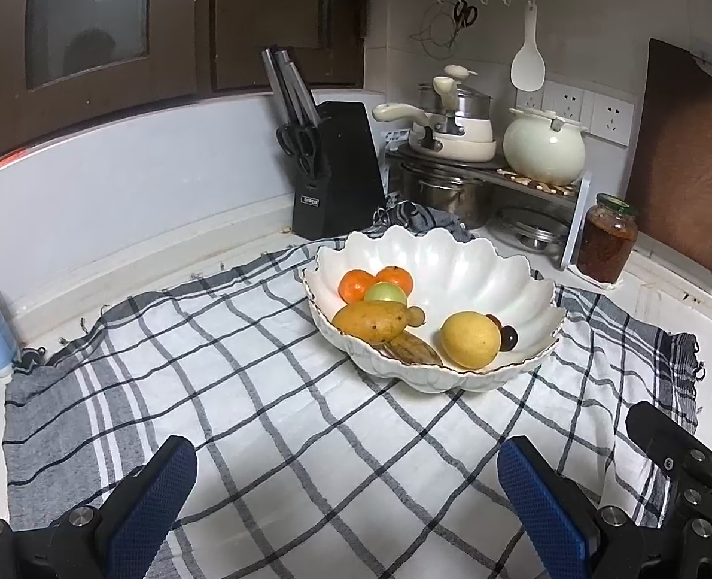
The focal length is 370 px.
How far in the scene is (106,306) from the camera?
43.6 centimetres

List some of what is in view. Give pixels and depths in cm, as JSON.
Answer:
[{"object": "checked cloth", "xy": [291, 466], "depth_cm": 26.4}, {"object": "knife block", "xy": [336, 166], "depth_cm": 55.7}]

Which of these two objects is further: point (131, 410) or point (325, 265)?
point (325, 265)

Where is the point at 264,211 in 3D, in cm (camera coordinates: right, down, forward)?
(-15.9, -13.9, 62.5)

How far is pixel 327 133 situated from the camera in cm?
51.9

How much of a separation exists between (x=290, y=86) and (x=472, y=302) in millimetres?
395

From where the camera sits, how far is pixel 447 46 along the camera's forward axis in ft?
2.124

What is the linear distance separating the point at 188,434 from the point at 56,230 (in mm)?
356

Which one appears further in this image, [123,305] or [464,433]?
[123,305]

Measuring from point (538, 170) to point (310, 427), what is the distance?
0.560m

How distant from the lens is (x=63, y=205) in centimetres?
37.7

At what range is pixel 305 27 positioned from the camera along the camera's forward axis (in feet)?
1.952

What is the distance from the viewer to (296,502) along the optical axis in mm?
236

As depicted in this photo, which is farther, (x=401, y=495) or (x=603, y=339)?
(x=603, y=339)

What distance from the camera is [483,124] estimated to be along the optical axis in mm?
625

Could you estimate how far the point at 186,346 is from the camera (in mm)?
383

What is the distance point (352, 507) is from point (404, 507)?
39 millimetres

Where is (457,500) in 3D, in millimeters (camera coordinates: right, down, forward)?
(79, 157, 238)
